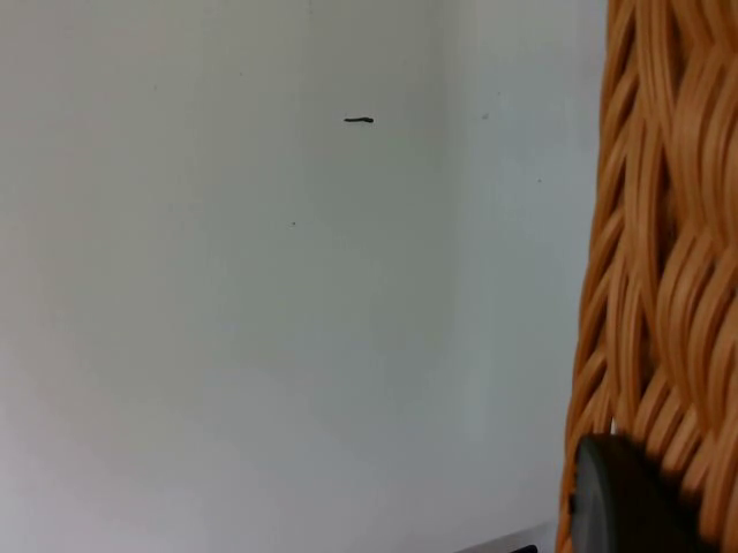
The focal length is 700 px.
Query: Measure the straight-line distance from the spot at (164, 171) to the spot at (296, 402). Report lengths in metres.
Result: 0.127 m
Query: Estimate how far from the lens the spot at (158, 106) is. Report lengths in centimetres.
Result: 30.2 cm
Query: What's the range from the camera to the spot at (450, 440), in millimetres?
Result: 389 mm
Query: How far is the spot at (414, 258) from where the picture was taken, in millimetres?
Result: 361 mm
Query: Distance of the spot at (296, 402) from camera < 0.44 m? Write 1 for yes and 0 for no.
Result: 1
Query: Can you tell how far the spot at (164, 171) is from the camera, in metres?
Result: 0.307 m
